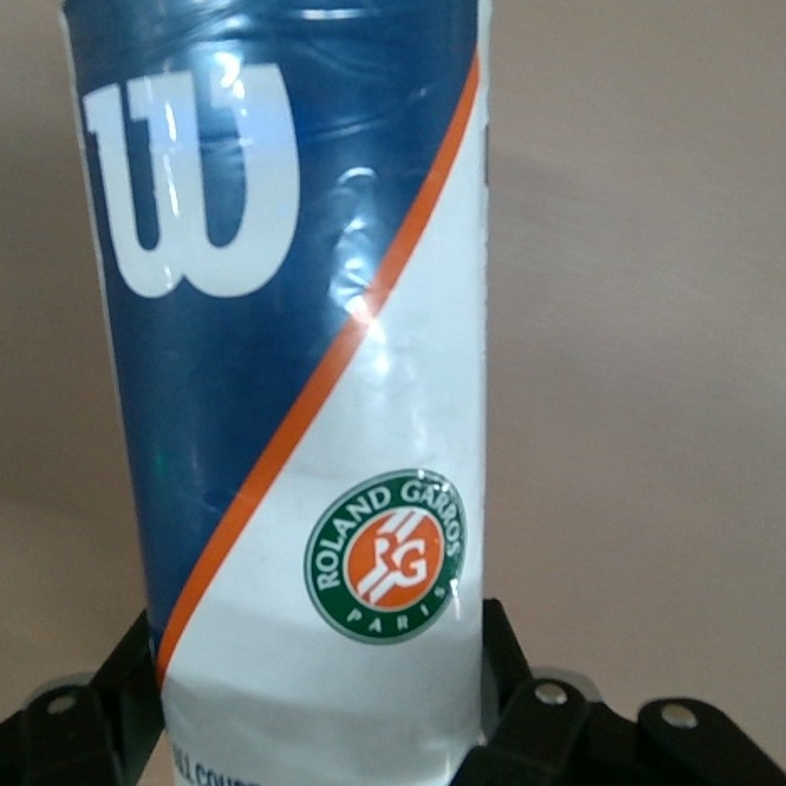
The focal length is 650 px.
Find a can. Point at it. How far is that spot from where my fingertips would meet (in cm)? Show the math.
Where the fingertips would meet: pixel (324, 622), depth ≈ 16.4 cm
Can: pixel (284, 136), depth ≈ 8.4 cm
Forward = object depth - fingertip depth = 8.4 - 16.4 = -8.0 cm
Right of the fingertips ≈ 0.0 cm
Down from the fingertips ≈ -9.2 cm
Straight-line distance = √(forward² + right² + down²) = √((-8.0)² + 0.0² + (-9.2)²) = 12.2 cm
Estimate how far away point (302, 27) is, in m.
0.081
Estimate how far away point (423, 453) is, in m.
0.101
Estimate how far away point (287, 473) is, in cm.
9.6
